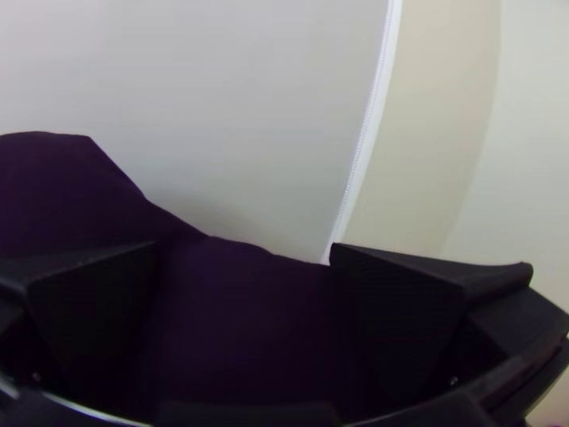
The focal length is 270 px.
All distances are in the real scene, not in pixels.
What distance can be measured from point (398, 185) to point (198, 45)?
431 mm

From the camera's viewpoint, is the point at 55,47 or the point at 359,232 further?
the point at 359,232

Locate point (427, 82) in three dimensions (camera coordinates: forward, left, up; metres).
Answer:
(0.413, -0.278, 0.230)

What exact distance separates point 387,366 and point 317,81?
0.38 metres

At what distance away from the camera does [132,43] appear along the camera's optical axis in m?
0.21

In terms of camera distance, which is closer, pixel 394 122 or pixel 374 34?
pixel 374 34

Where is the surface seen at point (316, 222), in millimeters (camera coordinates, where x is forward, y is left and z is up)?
(526, -62, -18)

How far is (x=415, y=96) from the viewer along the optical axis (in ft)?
1.36

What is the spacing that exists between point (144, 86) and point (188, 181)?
135mm

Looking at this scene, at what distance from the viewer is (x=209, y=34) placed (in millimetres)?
251

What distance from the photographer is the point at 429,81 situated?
0.41 meters

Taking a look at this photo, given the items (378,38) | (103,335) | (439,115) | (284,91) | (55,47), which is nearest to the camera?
(103,335)

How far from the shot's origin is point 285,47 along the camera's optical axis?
312 millimetres

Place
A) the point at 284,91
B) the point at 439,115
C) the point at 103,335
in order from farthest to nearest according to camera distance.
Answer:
the point at 439,115, the point at 284,91, the point at 103,335

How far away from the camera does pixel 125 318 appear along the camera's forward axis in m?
0.07

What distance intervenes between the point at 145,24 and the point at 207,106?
0.13 metres

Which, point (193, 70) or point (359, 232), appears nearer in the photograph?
point (193, 70)

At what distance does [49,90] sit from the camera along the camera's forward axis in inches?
7.20

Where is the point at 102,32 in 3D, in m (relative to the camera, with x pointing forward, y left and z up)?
(0.184, 0.183, 0.183)

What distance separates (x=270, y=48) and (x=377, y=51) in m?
0.23

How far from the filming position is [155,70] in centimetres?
24.1

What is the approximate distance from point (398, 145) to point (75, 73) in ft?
1.65

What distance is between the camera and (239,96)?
315 millimetres
